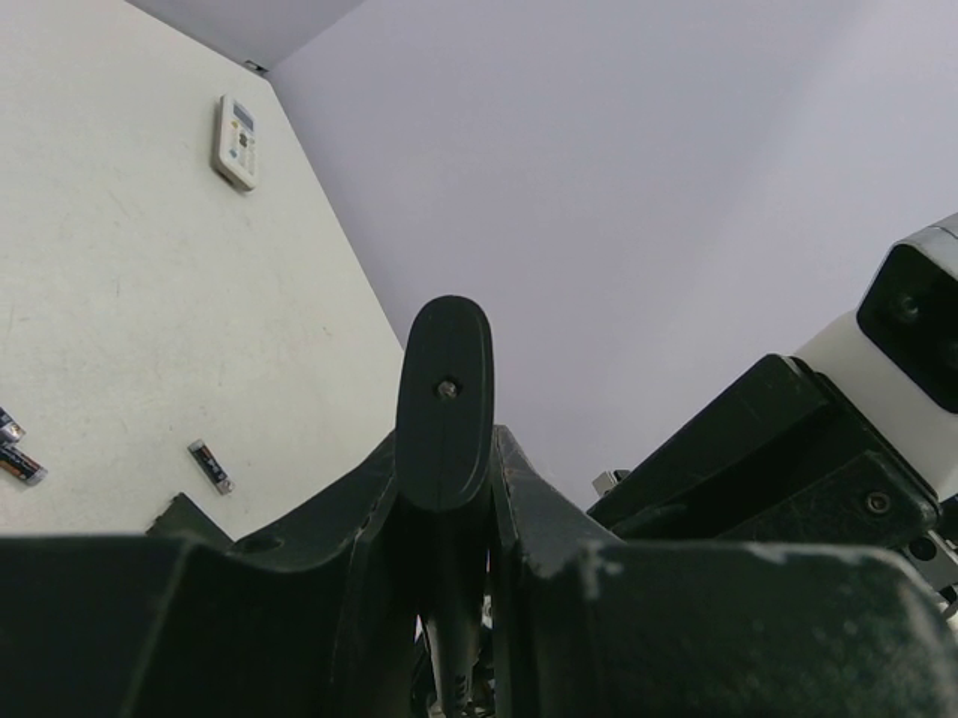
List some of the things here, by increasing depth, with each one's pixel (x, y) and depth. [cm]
black battery: [199, 450], 41.4 cm
white remote control: [235, 148], 61.6 cm

